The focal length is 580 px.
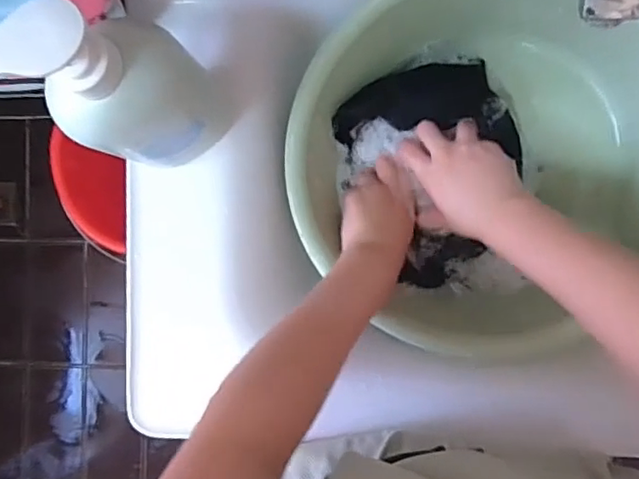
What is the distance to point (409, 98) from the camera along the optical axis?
1.758 ft

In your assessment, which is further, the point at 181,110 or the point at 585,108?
the point at 585,108

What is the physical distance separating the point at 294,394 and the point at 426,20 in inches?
14.36

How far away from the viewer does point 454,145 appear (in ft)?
1.684

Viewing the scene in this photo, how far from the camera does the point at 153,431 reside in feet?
1.651

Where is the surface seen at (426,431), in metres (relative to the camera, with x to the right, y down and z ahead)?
(0.081, 0.146, 0.441)

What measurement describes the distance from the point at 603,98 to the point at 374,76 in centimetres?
20.4

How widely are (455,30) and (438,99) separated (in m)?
0.070

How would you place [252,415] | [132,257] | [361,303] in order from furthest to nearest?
[132,257]
[361,303]
[252,415]

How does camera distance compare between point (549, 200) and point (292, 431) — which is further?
point (549, 200)

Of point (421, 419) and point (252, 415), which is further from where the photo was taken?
point (421, 419)

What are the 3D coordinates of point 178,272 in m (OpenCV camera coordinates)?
(-0.127, 0.029, 0.517)

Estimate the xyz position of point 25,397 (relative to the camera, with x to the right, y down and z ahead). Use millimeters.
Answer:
(-757, 408, 1471)

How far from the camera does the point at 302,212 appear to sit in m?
0.516

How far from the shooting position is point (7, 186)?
4.783ft

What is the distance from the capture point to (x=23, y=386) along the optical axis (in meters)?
1.460

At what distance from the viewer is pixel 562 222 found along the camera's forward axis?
43.2 centimetres

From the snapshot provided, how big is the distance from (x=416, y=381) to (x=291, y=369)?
0.425ft

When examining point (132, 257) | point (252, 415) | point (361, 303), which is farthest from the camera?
point (132, 257)

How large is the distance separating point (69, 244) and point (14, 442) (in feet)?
1.779

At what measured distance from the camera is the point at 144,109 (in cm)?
35.6

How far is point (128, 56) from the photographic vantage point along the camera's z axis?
0.328 m

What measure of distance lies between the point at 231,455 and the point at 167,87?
22.8 centimetres
